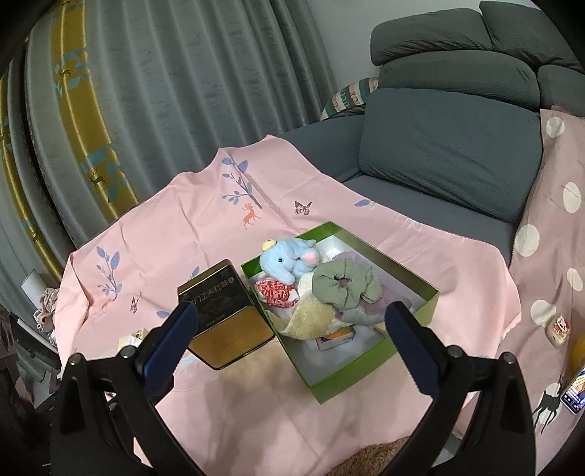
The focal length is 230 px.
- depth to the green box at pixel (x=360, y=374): 0.233 metres.
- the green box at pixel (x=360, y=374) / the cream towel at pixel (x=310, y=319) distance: 0.101 metres.
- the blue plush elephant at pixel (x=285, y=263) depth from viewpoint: 0.376 metres.
